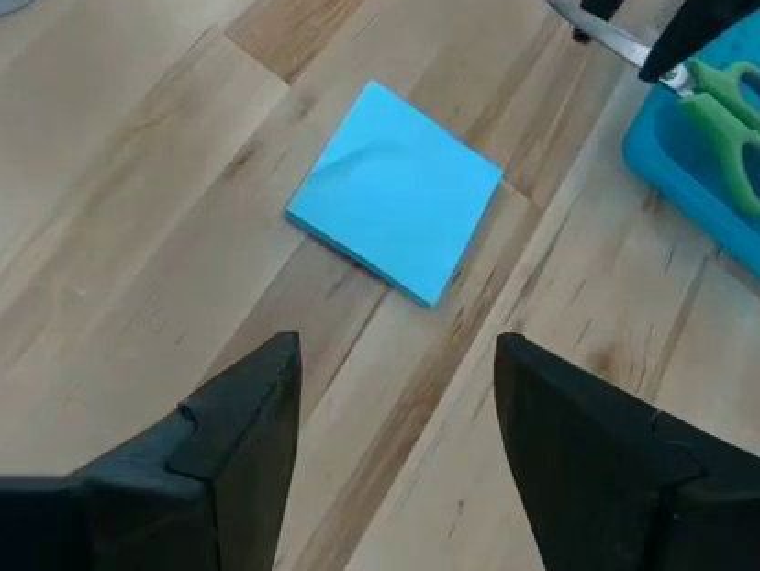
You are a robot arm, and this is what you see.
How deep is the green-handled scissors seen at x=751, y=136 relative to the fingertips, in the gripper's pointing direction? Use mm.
218
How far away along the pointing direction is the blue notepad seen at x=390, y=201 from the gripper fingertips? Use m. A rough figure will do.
0.16
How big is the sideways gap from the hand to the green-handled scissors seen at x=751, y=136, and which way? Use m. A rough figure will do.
right by 0.20
